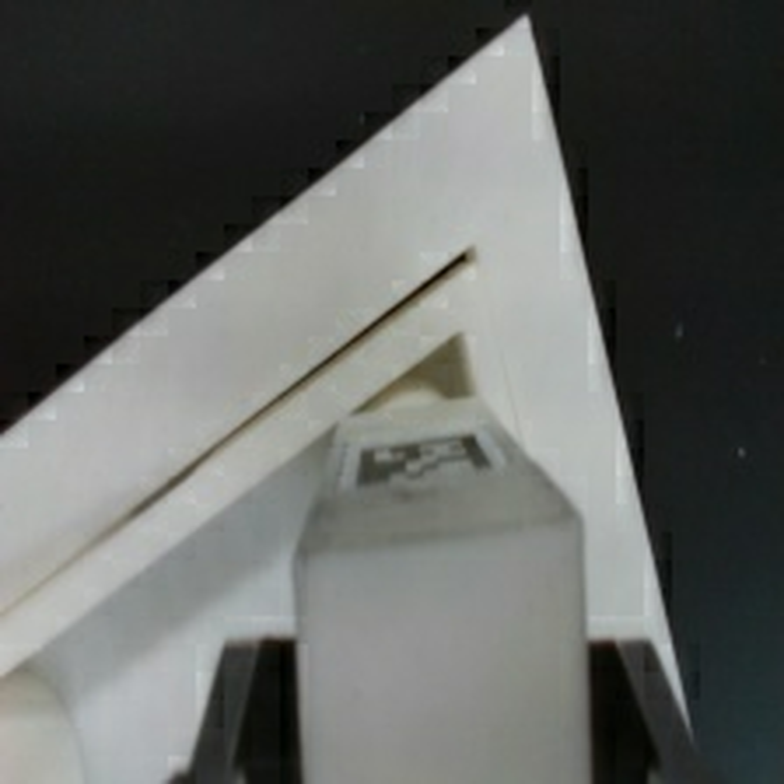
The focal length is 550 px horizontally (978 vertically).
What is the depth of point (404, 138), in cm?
11.9
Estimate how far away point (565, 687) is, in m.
0.060
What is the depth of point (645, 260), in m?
0.147
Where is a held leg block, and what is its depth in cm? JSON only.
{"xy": [435, 596], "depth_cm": 5.9}
